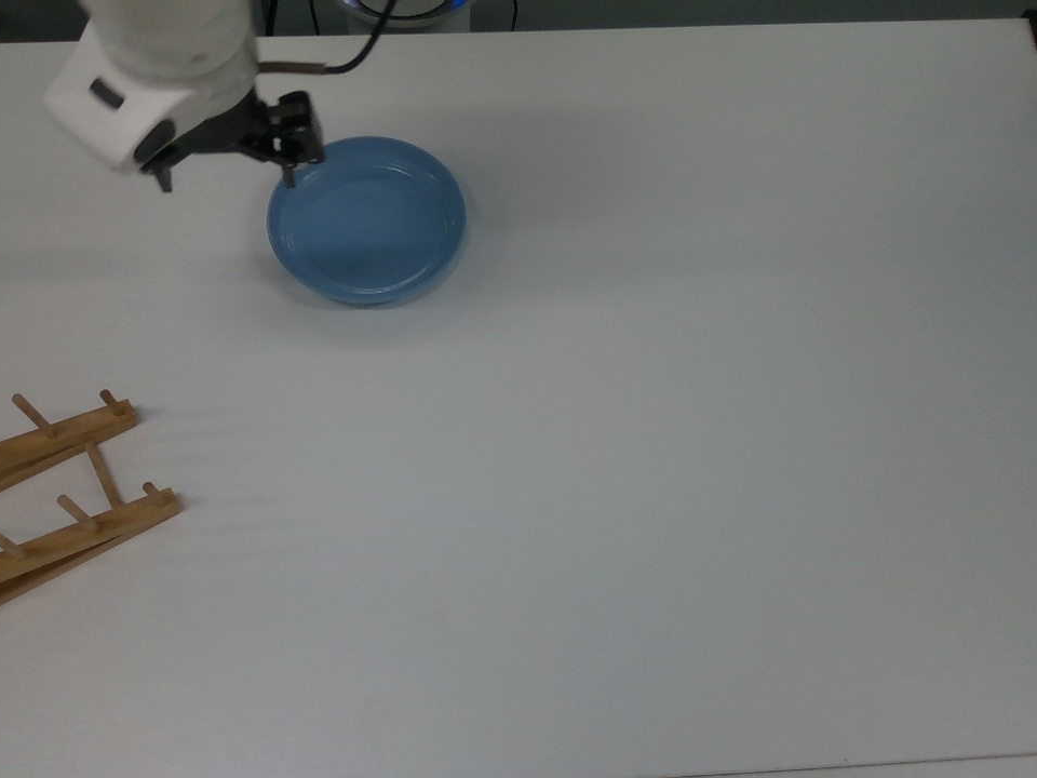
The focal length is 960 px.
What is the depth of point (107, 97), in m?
0.545
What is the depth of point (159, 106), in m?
0.544
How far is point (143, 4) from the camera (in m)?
0.472
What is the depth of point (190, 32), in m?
0.507
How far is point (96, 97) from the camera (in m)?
0.546
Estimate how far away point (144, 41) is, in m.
0.508
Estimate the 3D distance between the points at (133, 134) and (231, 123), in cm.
8.3
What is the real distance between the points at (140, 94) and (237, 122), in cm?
8.5
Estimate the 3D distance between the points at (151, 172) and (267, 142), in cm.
9.7
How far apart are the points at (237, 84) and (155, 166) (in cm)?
16.1
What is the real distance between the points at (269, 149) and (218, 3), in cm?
19.8
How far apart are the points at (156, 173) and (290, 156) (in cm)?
10.2
